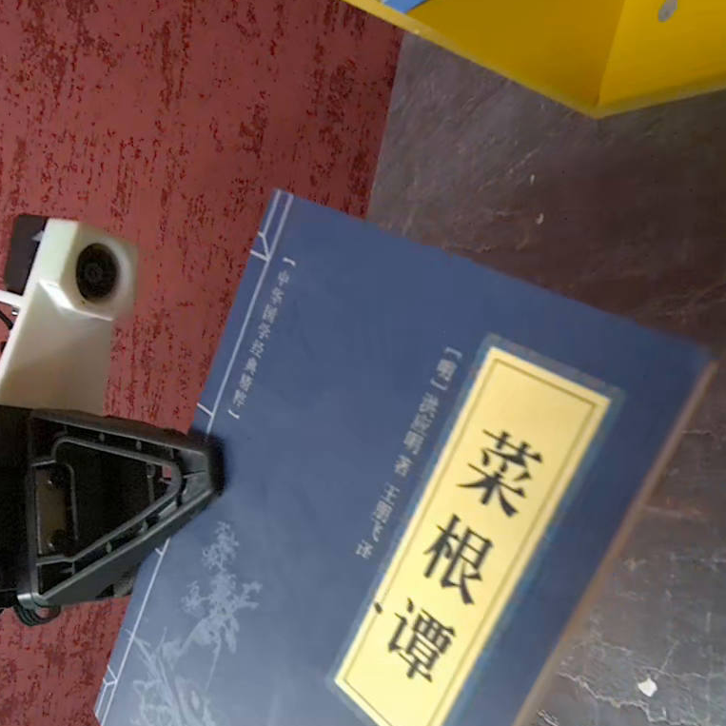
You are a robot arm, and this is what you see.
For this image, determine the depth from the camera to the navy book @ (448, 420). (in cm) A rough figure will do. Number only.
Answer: 16
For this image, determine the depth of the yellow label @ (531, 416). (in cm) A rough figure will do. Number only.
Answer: 14
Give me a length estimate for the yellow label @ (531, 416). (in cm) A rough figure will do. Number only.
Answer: 9
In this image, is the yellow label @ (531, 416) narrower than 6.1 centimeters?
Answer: yes
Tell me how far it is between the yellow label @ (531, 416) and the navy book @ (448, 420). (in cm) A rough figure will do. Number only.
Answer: 2
